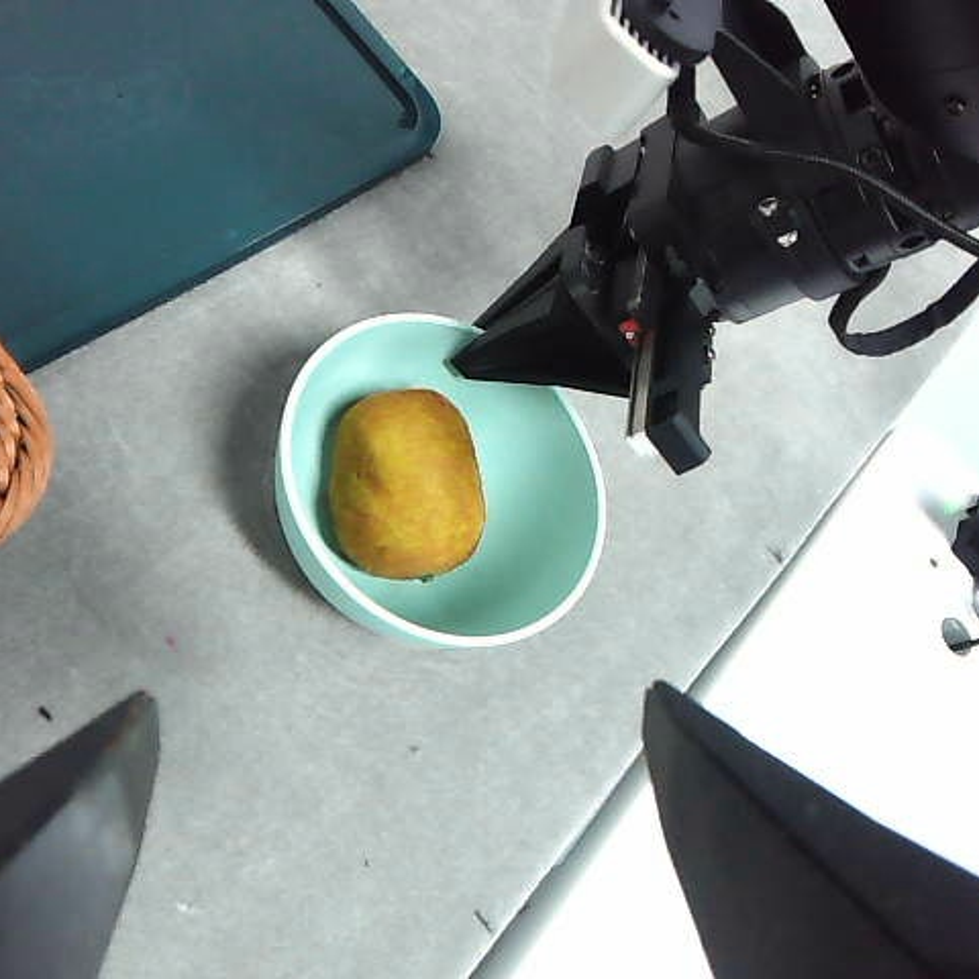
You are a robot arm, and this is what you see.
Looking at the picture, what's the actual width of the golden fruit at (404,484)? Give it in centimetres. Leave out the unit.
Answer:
5.5
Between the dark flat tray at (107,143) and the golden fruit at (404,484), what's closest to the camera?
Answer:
golden fruit
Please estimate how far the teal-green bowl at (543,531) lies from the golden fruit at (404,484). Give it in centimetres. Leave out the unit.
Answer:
6.4
